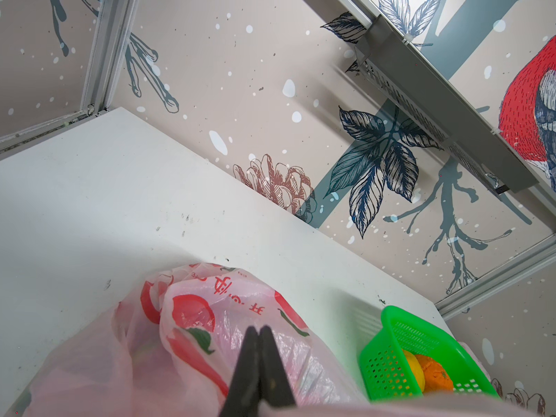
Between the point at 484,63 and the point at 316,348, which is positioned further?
the point at 484,63

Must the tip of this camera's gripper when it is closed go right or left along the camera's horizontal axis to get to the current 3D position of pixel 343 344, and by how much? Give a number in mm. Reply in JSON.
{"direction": "right", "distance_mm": 125}

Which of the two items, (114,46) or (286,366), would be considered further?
(114,46)

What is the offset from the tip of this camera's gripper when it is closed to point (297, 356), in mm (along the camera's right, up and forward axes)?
(26, -74, 119)

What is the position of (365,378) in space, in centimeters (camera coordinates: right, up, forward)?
(14.1, -26.1, 40.6)

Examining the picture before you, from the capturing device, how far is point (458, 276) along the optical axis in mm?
844

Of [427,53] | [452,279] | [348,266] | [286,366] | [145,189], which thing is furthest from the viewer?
[452,279]

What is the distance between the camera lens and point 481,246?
0.781 m

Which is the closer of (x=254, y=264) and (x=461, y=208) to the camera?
(x=254, y=264)

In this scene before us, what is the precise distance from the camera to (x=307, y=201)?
67.7 cm

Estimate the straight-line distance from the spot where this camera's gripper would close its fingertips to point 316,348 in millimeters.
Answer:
158

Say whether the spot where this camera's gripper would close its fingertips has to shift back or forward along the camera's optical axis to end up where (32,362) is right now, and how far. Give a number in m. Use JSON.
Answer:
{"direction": "forward", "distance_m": 0.086}

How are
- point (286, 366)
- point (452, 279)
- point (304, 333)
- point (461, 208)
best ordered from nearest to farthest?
point (286, 366)
point (304, 333)
point (461, 208)
point (452, 279)

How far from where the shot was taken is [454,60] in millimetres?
518

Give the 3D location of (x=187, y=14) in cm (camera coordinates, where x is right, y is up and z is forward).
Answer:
(-17.9, 35.8, 44.0)

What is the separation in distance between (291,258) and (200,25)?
0.486 m

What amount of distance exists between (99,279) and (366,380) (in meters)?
0.422

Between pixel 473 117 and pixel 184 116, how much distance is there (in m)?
0.556

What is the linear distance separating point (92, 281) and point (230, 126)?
41.7 centimetres

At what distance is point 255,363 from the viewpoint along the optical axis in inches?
2.90

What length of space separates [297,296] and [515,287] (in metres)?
0.762

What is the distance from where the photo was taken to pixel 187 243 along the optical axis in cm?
36.7

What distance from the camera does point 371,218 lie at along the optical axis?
0.720m

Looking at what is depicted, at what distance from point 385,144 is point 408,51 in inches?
10.87

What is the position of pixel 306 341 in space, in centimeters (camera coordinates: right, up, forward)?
(2.6, -11.6, 22.7)

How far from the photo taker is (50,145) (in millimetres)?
323

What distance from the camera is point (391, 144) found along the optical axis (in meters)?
0.608
